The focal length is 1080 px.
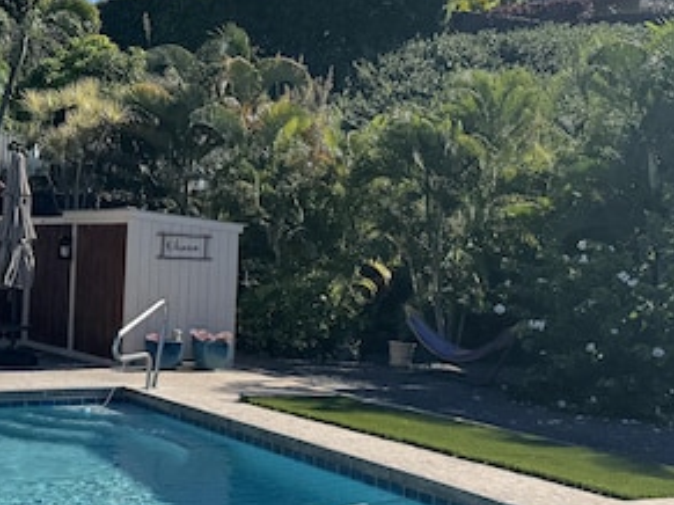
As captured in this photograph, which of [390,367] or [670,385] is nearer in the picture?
[670,385]

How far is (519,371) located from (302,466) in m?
6.91

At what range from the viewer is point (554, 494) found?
25.3 feet

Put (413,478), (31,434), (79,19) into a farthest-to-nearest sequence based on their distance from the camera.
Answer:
1. (79,19)
2. (31,434)
3. (413,478)

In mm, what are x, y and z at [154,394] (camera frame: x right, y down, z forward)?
(-1931, 1503, 11297)

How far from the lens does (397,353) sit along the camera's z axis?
16.4 meters

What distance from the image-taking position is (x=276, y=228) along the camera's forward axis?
17136mm

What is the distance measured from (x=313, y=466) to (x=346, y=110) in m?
24.3

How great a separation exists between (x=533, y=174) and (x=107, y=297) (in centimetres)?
618

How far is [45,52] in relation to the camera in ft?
93.8

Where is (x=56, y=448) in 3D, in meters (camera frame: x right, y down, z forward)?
(-2.55, 1.79, 9.67)

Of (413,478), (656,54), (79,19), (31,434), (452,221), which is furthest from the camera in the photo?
(79,19)

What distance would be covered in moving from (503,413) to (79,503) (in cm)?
539

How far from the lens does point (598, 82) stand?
539 inches

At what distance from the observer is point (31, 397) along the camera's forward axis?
11363 mm

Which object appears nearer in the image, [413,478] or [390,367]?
[413,478]

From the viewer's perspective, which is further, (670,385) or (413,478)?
(670,385)

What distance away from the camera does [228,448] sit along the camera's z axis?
383 inches

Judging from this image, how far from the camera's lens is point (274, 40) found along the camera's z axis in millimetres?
36899

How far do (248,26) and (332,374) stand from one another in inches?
968

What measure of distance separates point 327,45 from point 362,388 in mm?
24863

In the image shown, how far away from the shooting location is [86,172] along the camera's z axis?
798 inches

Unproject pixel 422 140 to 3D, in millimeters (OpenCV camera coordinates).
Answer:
(1175, -1578, 15422)
